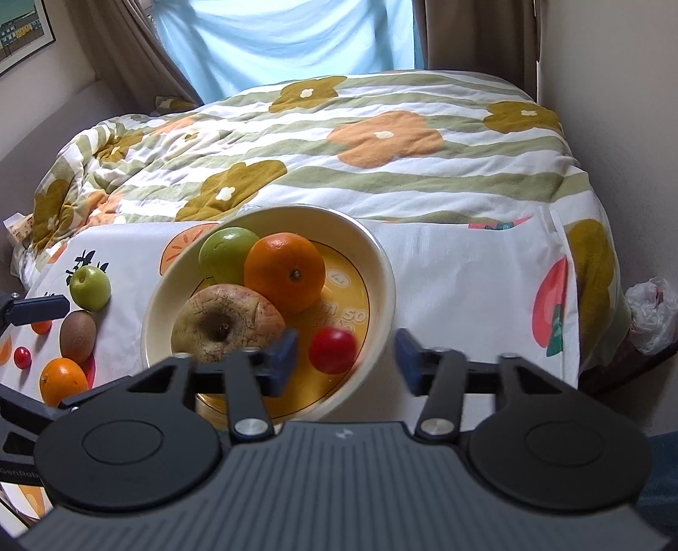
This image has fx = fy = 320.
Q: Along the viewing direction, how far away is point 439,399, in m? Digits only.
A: 0.068
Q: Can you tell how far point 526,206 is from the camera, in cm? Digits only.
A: 50.2
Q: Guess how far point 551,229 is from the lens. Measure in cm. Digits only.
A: 21.1
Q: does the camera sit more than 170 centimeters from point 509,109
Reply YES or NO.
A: NO
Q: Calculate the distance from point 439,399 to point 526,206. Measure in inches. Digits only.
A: 21.7
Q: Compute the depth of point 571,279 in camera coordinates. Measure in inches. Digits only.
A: 7.0
